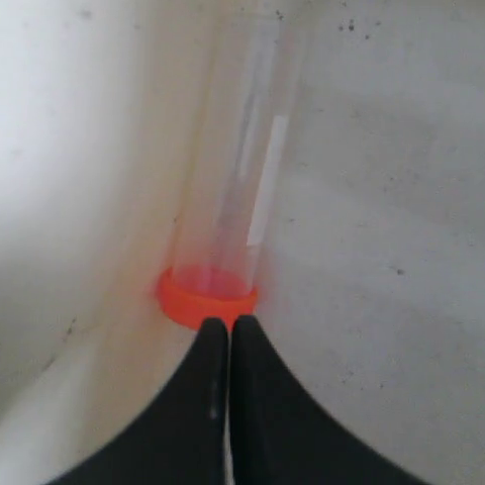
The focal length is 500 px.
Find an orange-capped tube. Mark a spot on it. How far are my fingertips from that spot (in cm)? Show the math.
Where the fingertips would meet: at (229, 353), depth: about 12.0 cm
Orange-capped tube: at (209, 282), depth: about 16.5 cm
Forward = object depth - fingertip depth = 16.5 - 12.0 = 4.5 cm
Right of the fingertips: about -0.7 cm
Down from the fingertips: about -1.2 cm
Distance = sqrt(forward^2 + right^2 + down^2) = sqrt(4.5^2 + (-0.7)^2 + (-1.2)^2) = 4.7 cm
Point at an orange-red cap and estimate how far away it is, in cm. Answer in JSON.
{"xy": [187, 307], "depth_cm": 15.7}
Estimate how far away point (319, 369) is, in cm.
18.3
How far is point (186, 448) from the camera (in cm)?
6.7
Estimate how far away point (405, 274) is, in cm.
16.8
